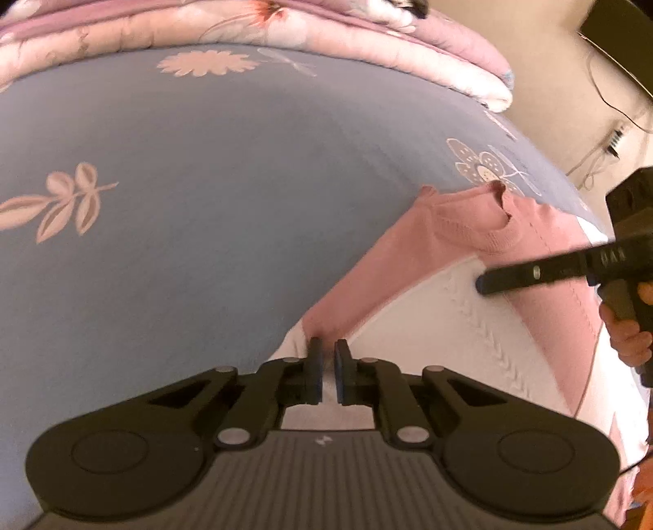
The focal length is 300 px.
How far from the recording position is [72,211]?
0.156 m

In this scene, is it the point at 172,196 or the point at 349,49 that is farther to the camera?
the point at 349,49

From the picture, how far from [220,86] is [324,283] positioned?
285 millimetres

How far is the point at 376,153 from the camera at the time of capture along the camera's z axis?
312 millimetres

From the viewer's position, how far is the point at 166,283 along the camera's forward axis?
0.159 m

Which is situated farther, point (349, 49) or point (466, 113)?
point (466, 113)

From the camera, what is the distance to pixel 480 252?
259mm

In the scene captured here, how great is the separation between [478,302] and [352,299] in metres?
0.114

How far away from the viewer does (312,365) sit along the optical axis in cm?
10.3

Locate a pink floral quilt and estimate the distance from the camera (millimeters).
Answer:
[285, 32], 417 millimeters

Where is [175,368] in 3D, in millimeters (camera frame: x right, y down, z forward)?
(-75, 48, 136)

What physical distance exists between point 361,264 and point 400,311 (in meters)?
0.041

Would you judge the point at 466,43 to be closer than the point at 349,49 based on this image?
No

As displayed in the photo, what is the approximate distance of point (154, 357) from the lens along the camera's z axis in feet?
0.442

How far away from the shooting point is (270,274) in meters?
0.185

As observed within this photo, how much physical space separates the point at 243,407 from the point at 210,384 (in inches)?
0.74

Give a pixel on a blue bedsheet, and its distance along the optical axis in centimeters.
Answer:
(229, 212), 20.1 centimeters

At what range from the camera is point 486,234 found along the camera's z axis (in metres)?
0.279

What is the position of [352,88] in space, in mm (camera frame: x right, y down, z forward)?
(46, -295, 415)
